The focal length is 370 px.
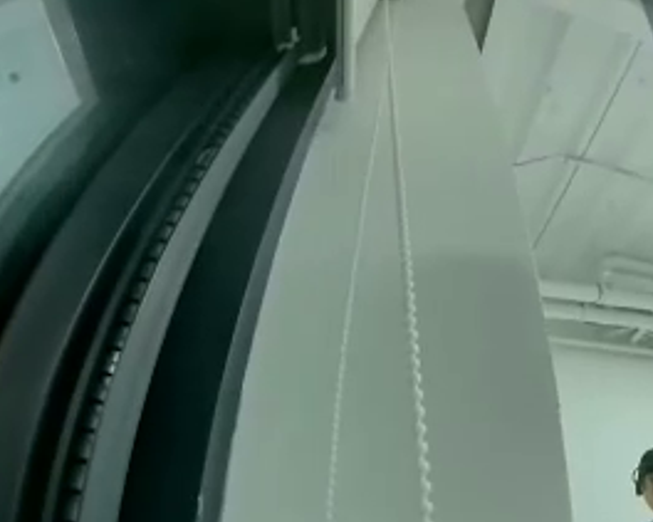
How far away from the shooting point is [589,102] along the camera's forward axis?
1347mm

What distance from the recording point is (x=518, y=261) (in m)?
0.310

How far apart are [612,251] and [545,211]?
546 mm

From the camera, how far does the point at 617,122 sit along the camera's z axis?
4.454ft

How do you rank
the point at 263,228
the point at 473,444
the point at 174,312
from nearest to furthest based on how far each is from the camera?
1. the point at 473,444
2. the point at 174,312
3. the point at 263,228

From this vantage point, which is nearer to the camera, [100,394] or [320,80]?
[100,394]

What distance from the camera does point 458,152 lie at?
0.429 meters

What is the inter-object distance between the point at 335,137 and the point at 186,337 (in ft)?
0.976

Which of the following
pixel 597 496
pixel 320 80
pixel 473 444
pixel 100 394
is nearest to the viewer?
pixel 100 394

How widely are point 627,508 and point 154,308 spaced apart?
2357mm

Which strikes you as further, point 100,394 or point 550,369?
point 550,369

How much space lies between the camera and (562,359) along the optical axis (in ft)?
6.273

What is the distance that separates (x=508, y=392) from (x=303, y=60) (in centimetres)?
44.5

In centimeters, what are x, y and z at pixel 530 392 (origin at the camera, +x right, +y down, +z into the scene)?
(14.3, 8.7, 22.5)

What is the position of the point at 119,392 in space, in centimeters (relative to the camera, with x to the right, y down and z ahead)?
(-10.8, 5.9, 18.1)

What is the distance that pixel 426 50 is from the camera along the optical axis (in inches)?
26.09

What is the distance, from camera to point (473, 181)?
39.0 centimetres

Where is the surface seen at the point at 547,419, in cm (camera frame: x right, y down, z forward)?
(15.1, 10.3, 20.9)

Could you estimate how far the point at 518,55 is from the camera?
1317 mm

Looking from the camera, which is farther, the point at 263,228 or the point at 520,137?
the point at 520,137

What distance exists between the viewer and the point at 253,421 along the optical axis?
0.235 m

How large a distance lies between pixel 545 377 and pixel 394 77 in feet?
1.624

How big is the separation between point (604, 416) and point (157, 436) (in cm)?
236.3
